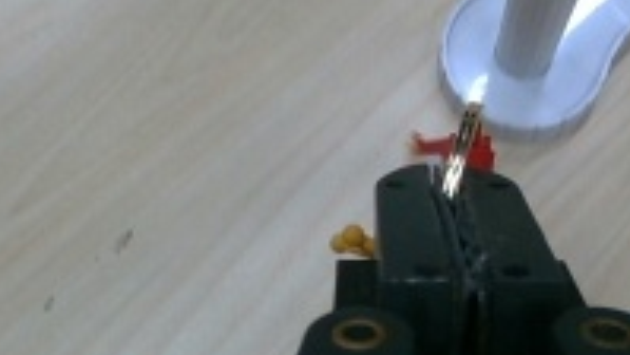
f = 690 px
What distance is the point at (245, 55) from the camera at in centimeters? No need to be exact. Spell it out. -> Twenty-six centimetres.
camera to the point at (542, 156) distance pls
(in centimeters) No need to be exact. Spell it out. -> Twenty-three centimetres.
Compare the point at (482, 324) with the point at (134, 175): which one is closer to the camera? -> The point at (482, 324).
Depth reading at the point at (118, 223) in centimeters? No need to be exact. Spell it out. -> Twenty-five centimetres.
